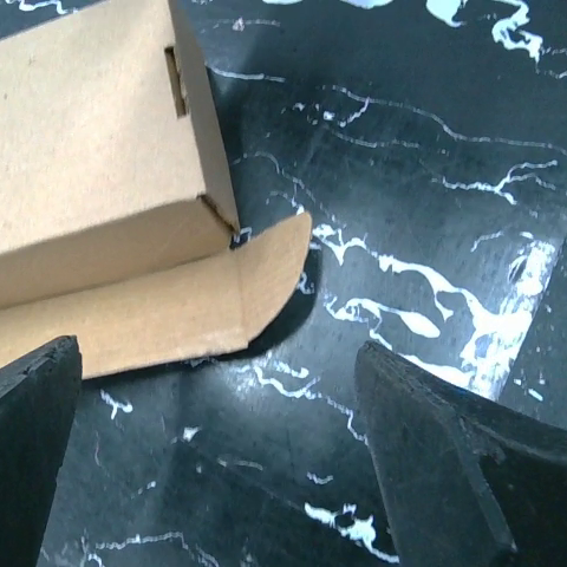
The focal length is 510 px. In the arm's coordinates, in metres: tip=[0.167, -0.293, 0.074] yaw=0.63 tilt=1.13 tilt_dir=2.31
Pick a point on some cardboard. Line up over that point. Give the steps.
Cardboard: at (13, 212)
Where the gripper would land: (252, 367)
Error right in the picture: about -0.078 m
Error up in the picture: about 0.052 m
Picture right, in the arm's axes = (cos(yaw), sin(yaw)) = (cos(0.63), sin(0.63)) = (0.808, 0.589)
Picture up, in the arm's axes = (-sin(yaw), cos(yaw)) = (-0.589, 0.808)
Move = error right * picture right + error up * picture up = -0.078 * (0.808, 0.589) + 0.052 * (-0.589, 0.808) = (-0.094, -0.004) m
Target = tip + move = (0.167, -0.293) + (-0.094, -0.004) = (0.073, -0.297) m
Distance to move = sqrt((-0.094)^2 + (-0.004)^2) = 0.094 m
Lined up before the move (within 0.02 m)? 0.094 >= 0.02, so no
